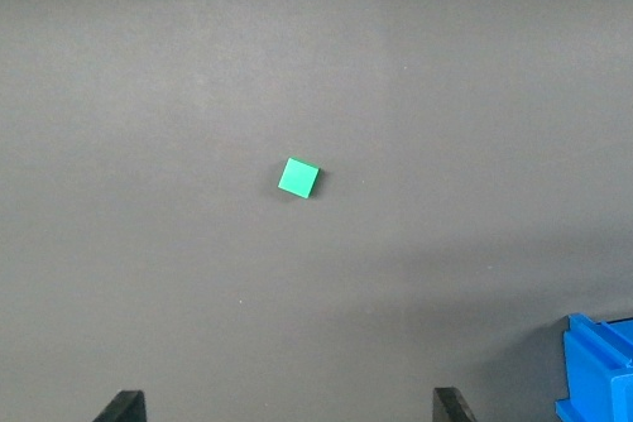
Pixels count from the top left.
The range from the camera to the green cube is 22 inches.
